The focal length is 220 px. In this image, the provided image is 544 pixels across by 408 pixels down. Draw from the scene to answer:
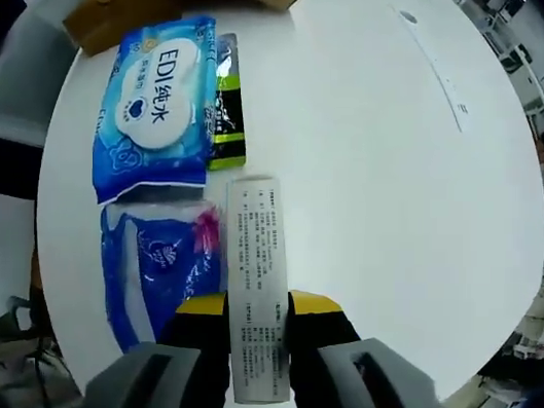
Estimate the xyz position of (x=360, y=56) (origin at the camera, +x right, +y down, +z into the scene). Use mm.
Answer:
(110, -176, 200)

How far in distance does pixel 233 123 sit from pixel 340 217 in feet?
0.392

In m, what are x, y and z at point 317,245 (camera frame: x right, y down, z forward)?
(0.036, 0.033, 0.170)

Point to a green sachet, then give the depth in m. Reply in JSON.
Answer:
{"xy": [226, 109], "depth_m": 0.175}

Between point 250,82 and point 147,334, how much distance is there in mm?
226

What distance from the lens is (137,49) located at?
144 mm

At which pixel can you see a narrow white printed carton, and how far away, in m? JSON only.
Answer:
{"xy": [257, 253], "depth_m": 0.101}

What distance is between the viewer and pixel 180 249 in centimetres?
11.3

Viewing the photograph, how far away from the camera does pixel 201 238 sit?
0.124 m

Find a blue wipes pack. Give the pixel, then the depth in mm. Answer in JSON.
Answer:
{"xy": [154, 109], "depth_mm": 139}

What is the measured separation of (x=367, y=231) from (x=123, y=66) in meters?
0.279

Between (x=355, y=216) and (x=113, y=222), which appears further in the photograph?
(x=355, y=216)

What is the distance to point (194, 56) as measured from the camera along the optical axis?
143mm

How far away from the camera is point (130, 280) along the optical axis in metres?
0.108

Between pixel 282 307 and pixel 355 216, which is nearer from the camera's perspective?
pixel 282 307

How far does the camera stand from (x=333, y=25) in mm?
205

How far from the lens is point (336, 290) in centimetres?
16.6

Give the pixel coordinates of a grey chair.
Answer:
[10, 78]

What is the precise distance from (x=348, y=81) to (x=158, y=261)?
0.232 meters

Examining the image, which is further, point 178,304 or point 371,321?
point 371,321

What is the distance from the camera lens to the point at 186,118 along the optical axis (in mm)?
140
